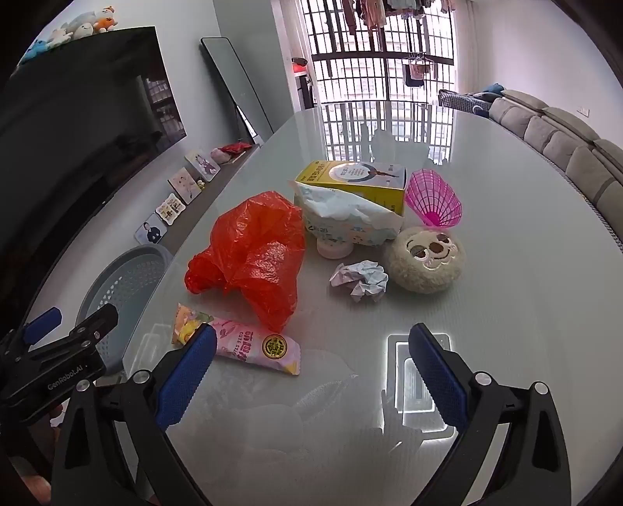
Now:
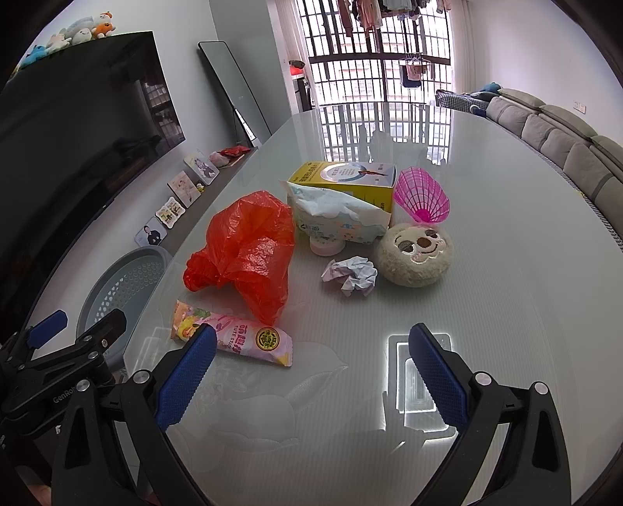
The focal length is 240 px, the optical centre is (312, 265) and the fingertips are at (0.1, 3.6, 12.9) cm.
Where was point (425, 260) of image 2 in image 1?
[438, 266]
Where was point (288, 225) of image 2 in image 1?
[299, 228]
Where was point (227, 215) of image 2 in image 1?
[234, 217]
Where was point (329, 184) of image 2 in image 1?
[338, 185]
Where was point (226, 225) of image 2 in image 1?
[233, 228]
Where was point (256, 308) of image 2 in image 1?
[264, 315]
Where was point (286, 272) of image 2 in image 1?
[296, 278]
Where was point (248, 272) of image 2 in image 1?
[257, 279]
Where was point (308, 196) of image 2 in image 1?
[317, 197]
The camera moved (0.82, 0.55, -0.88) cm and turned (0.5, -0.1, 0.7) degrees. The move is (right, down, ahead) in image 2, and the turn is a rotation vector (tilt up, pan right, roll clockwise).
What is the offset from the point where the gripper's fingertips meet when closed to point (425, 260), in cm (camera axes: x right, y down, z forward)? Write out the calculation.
Same point in image 1: (438, 266)
Lens distortion: too large to triangulate
Estimated depth ≈ 18.6 cm
Right of the camera ≈ 9.5 cm
Down from the camera ≈ -0.5 cm
Offset = (right, down, depth) - fingertips = (9.5, -0.5, 18.6) - (0.1, 3.6, 12.9) = (9.4, -4.1, 5.7) cm
Between the fingers? no
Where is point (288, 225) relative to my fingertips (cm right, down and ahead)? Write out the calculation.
Same point in image 1: (299, 228)
Lens distortion: small
With the camera's turn undone = (299, 228) rotated by (-0.5, 0.1, -0.7) degrees = (299, 230)
Shift in x = 299 - 288 = 11 px
Pixels from centre = 299 - 312 = -13 px
Depth = (focal length × move right - pixels from centre × move ahead) / shift = (240 × 0.82 - (-13) × (-0.88)) / 11 = (196.8 - 11.44) / 11 = 185.36 / 11 = 16.9 cm
Right of the camera = (x - centre x) × depth / focal length = (288 - 312) × 16.9 / 240 = -1.7 cm
Down from the camera = (y - centre y) × depth / focal length = (225 - 265) × 16.9 / 240 = -2.8 cm
Offset = (right, down, depth) - fingertips = (-1.7, -2.8, 16.9) - (0.1, 3.6, 12.9) = (-1.8, -6.4, 4.0) cm
Between the fingers? no
